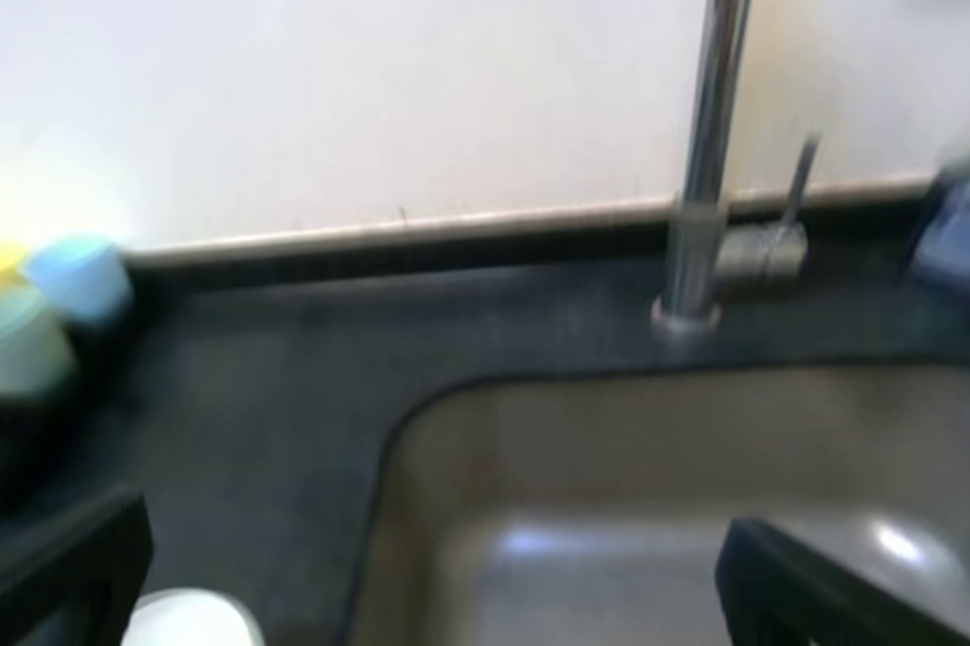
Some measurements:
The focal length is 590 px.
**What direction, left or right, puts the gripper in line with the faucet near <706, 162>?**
right

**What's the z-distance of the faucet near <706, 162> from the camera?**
around 38.9 cm

